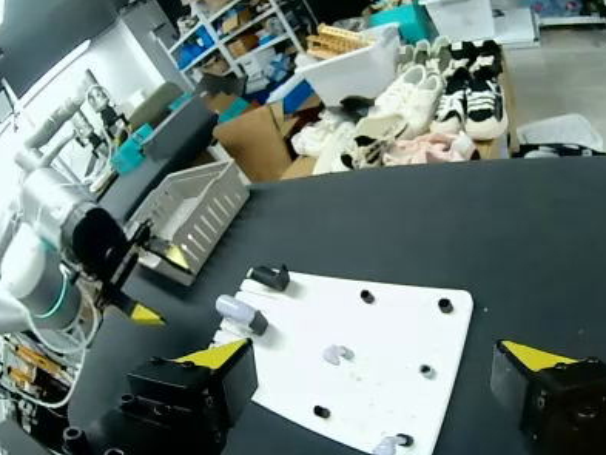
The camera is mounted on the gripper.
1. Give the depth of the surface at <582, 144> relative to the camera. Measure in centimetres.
Roughly 101.8 centimetres from the viewpoint.
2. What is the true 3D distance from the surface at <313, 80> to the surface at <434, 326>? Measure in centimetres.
Around 121.1 centimetres, point to point.
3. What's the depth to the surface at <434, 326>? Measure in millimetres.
I'd say 254 millimetres.
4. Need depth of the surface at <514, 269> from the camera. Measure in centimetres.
Maybe 24.7 centimetres.
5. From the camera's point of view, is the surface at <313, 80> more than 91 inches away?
No.
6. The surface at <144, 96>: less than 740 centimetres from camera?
Yes.
